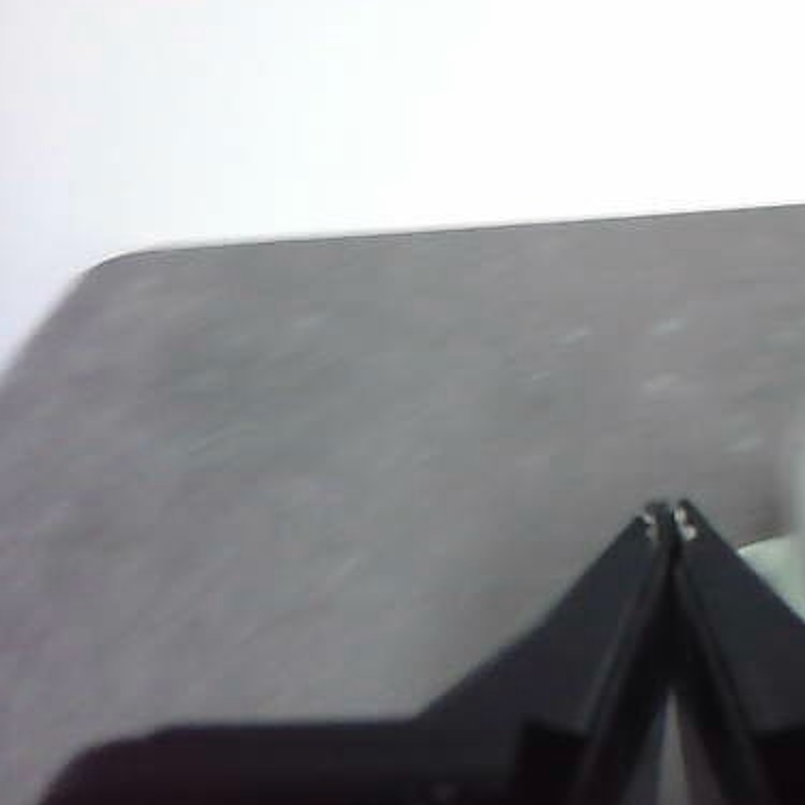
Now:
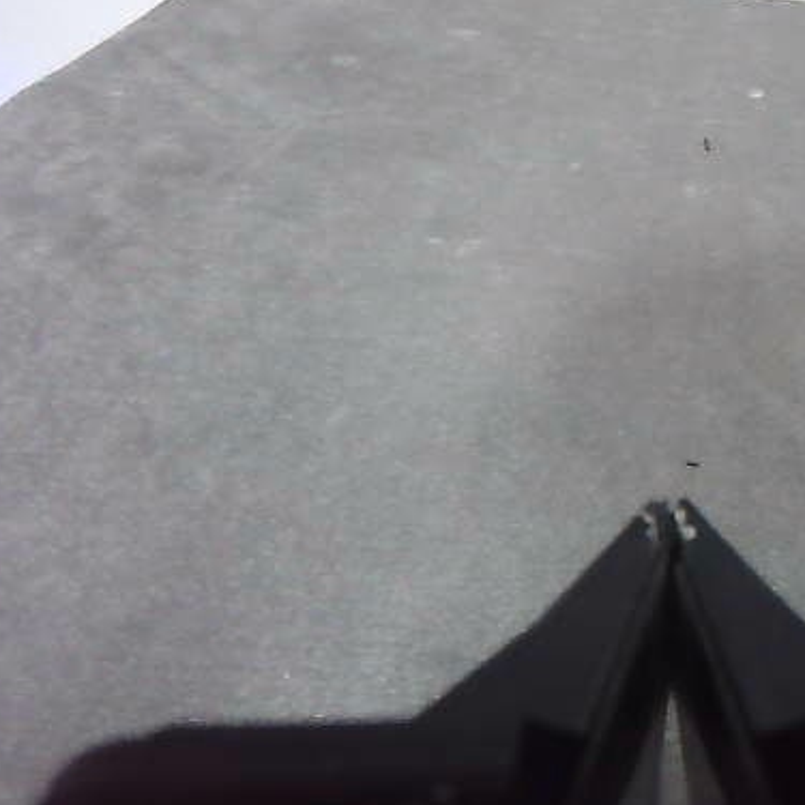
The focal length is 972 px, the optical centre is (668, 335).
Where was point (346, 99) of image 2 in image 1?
[213, 425]
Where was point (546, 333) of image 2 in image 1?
[428, 640]
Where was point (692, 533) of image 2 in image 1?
on the gripper
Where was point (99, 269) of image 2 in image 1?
[26, 673]
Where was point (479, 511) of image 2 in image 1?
out of view
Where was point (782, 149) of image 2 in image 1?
[604, 387]
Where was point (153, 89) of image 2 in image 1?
[32, 456]
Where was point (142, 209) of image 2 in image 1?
[50, 597]
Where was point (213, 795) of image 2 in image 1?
on the gripper
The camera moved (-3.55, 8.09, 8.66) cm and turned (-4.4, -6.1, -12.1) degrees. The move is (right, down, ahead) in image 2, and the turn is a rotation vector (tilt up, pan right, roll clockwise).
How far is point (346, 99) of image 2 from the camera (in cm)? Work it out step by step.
Match in image 1: (213, 425)
Lens distortion: small
Corrected for the turn = (213, 425) rotated by (4.4, 6.1, 12.1) degrees = (333, 266)
Disparity in y = 266 − 99 = 167 px
Pixels from centre = 266 − 335 = -69 px
Depth = (focal length × move down − pixels from centre × move ahead) / disparity = (972 × 8.09 − (-69) × 8.66) / 167 = (7863.48 − (-597.54)) / 167 = 8461.02 / 167 = 50.7 cm
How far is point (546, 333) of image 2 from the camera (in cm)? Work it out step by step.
Match in image 1: (428, 640)
Lens distortion: small
Corrected for the turn = (428, 640) rotated by (4.4, 6.1, 12.1) degrees = (490, 511)
Disparity in y = 511 − 333 = 178 px
Pixels from centre = 511 − 335 = 176 px
Depth = (focal length × move down − pixels from centre × move ahead) / disparity = (972 × 8.09 − 176 × 8.66) / 178 = (7863.48 − 1524.16) / 178 = 6339.32 / 178 = 35.6 cm
